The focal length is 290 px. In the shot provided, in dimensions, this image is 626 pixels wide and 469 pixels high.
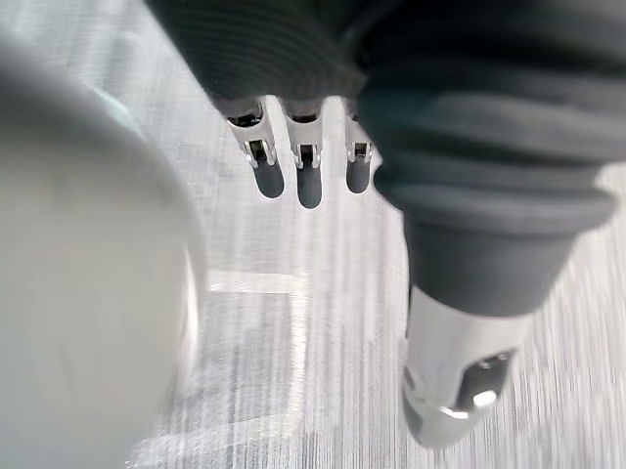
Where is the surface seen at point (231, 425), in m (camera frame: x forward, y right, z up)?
(0.529, -0.162, -0.330)

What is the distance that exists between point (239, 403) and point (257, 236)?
0.312 m

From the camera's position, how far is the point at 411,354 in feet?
0.247

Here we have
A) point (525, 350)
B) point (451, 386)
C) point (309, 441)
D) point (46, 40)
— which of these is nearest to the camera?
point (451, 386)

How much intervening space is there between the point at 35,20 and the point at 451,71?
691 mm

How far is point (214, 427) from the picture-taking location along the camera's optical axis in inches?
20.28

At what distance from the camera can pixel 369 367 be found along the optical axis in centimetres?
70.7

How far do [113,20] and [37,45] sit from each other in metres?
0.128

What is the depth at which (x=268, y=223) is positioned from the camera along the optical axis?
612mm

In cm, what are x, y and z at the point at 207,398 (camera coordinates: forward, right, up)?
(51.5, -19.9, -27.3)

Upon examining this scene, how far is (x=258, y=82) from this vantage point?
2.58 inches

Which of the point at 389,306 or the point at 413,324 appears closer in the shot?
the point at 413,324

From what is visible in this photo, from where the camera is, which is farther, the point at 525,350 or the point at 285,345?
the point at 525,350

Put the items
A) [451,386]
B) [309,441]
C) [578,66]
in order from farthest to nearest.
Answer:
[309,441] > [451,386] > [578,66]

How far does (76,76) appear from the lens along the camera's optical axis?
0.467 m

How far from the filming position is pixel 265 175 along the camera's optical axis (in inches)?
7.00

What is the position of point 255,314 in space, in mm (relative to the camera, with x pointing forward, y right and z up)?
(577, -129, -141)

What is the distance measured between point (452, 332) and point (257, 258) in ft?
1.801

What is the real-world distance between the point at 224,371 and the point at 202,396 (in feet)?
0.163

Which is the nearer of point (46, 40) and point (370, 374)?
point (46, 40)

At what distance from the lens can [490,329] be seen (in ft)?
0.209

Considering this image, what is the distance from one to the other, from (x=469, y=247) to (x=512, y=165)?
0.015m

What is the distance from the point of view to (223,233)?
0.561 meters
